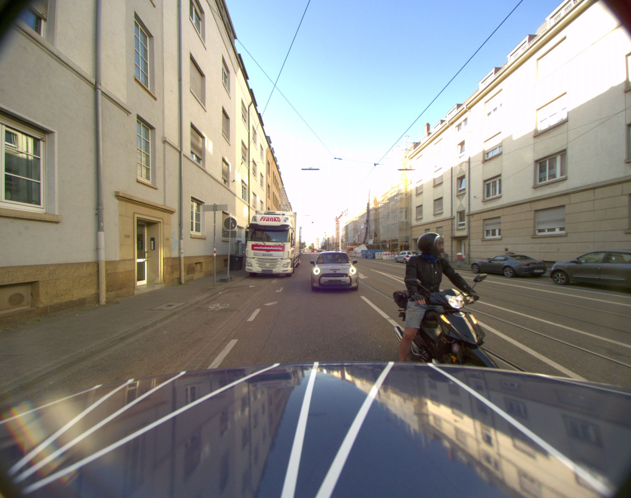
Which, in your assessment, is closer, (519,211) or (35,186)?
(35,186)

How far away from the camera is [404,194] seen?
30.8m

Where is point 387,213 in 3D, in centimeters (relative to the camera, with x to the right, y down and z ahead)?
(1128, -615, 3552)

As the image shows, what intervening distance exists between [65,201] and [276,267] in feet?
25.4

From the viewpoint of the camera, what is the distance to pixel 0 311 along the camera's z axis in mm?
3890

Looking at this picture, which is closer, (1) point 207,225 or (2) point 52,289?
(2) point 52,289

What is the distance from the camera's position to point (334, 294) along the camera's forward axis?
7986 mm

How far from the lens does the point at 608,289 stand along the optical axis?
8128mm

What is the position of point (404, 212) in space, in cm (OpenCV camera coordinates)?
(1225, -544, 3088)

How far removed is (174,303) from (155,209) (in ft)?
11.0

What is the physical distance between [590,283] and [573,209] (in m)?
6.30

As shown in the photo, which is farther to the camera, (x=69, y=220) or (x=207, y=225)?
(x=207, y=225)

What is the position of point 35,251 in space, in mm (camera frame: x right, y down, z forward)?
(-5461, -1, 4304)

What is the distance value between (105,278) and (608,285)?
16301 millimetres

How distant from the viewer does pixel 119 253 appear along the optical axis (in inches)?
245

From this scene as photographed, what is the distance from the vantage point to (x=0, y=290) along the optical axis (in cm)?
378

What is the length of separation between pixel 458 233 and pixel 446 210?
3169 mm

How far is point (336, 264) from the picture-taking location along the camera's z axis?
940cm

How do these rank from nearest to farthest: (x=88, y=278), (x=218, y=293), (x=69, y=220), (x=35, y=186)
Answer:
(x=35, y=186)
(x=69, y=220)
(x=88, y=278)
(x=218, y=293)

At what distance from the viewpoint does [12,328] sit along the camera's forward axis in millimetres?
3934

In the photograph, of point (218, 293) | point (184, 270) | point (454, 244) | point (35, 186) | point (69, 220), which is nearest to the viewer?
point (35, 186)

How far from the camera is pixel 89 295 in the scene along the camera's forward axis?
5.33 m

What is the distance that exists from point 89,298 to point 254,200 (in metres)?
18.5
